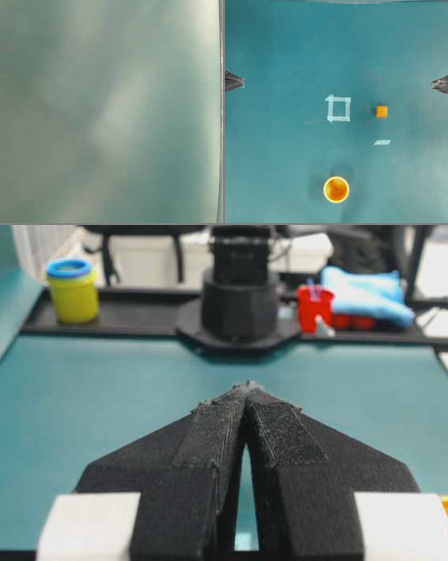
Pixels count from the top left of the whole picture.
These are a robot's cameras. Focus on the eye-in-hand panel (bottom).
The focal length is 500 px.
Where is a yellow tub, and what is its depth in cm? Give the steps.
Location: (72, 291)
Edge pixels: (50, 292), (96, 289)
Size in pixels = sqrt((96 - 50)**2 + (292 - 289)**2) = 46 px
Physical size ~ 8.1 cm
Depth = focal length * physical size / size in pixels = 500 * 8.1 / 46 = 88.0 cm
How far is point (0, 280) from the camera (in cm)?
87.2
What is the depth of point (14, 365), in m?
0.775
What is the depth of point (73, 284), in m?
0.873
